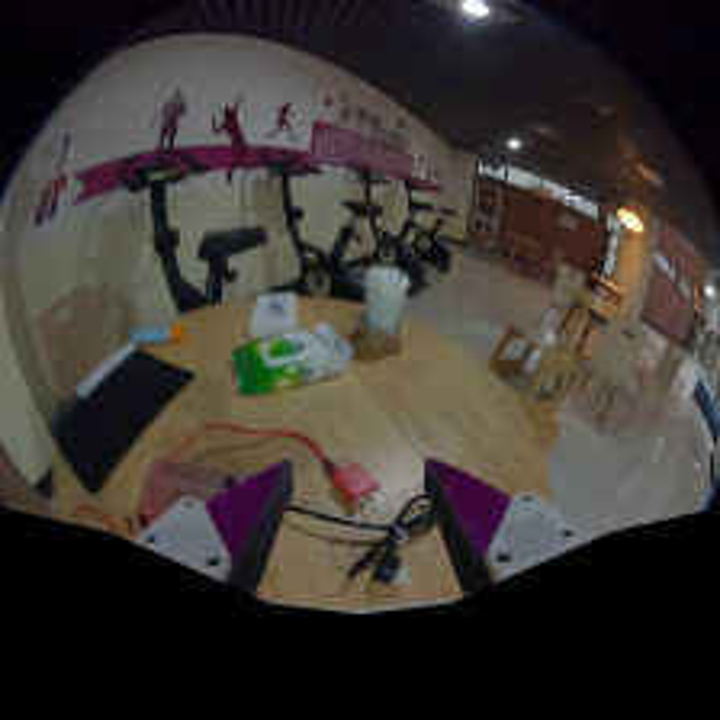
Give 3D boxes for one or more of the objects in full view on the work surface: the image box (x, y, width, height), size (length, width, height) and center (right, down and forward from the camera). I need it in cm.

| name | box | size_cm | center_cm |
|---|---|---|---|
| black cable | [289, 495, 145, 87] | [15.0, 9.0, 4.0] | [1.1, 19.2, 24.4] |
| red power adapter | [331, 463, 48, 48] | [4.8, 3.9, 2.3] | [-0.8, 15.2, 31.4] |

